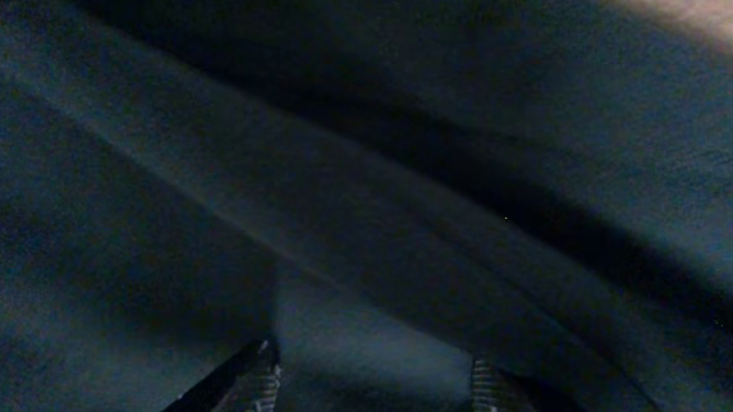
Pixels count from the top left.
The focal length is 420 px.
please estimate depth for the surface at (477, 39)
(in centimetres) 8.3 cm
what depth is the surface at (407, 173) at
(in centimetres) 9.0 cm
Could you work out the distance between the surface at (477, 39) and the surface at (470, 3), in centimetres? 0.7 cm
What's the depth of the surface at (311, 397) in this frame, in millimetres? 105 mm
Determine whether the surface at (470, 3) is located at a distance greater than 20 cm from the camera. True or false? false
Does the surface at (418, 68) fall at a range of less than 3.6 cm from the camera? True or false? false
